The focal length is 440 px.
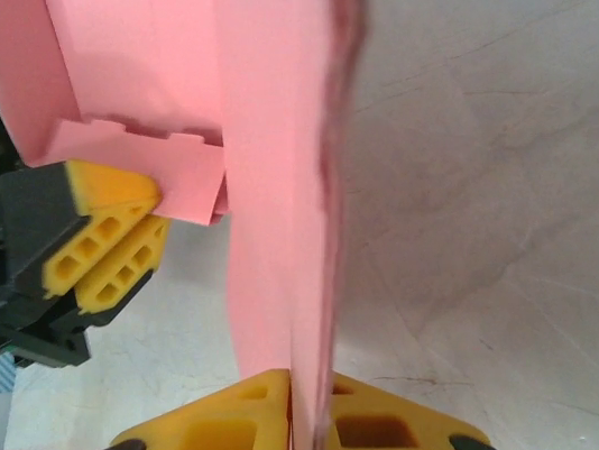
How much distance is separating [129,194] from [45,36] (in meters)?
0.087

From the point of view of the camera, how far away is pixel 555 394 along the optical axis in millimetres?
124

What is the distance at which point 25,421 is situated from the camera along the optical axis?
1.715 ft

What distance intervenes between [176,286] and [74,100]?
13.2 centimetres

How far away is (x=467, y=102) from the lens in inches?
6.23

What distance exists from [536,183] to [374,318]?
75 mm

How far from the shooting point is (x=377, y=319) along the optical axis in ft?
0.565

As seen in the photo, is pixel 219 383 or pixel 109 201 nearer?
pixel 109 201

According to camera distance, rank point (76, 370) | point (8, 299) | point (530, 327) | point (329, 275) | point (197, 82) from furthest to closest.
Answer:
point (76, 370), point (197, 82), point (8, 299), point (530, 327), point (329, 275)

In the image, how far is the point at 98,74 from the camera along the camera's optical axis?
20.9 cm

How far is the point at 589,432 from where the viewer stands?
11.7 centimetres

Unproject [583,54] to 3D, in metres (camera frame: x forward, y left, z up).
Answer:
(0.133, -0.085, 0.051)

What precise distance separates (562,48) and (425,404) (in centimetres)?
12.3

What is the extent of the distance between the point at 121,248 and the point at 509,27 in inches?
7.11

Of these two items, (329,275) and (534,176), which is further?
(534,176)

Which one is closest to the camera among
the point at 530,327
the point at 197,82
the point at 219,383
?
the point at 530,327

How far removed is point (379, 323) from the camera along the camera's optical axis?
0.171m

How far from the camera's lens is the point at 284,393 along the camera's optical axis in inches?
3.06

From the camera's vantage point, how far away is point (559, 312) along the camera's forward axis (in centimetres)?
12.7

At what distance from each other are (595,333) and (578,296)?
0.034ft

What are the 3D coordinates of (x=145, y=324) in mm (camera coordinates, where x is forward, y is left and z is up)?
(321, 114, -73)

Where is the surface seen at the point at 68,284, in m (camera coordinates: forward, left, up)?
(0.183, 0.098, -0.025)
